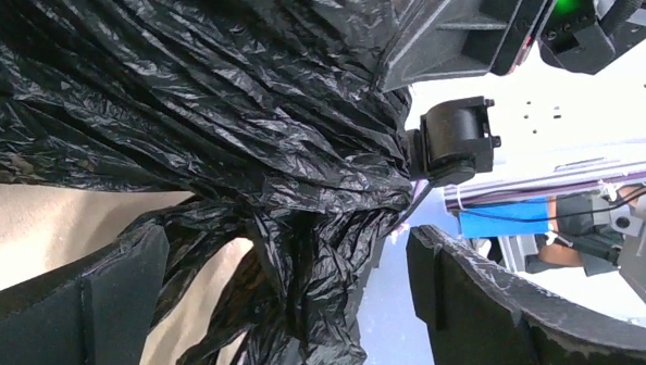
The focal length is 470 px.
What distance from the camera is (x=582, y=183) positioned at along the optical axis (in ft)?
2.62

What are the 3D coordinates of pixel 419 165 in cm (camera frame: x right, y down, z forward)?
(11.2, -2.0, 54.7)

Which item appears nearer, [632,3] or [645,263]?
[632,3]

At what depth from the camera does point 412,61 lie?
184mm

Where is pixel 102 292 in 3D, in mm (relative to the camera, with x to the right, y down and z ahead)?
(-50, 25, 106)

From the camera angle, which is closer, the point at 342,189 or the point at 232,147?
the point at 232,147

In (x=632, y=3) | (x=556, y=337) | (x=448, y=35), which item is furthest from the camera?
(x=632, y=3)

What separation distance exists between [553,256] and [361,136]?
5.139 ft

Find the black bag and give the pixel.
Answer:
(176, 54)

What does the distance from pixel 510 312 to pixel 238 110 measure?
0.12 metres

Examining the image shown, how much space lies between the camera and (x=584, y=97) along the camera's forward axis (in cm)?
47.8

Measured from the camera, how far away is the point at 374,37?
0.17m

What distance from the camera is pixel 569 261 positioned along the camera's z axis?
62.30 inches

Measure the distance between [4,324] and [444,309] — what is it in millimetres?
98

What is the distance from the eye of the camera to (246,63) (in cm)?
16.8

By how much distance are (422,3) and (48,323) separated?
0.16 m

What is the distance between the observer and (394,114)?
0.21 metres

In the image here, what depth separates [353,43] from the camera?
6.77 inches
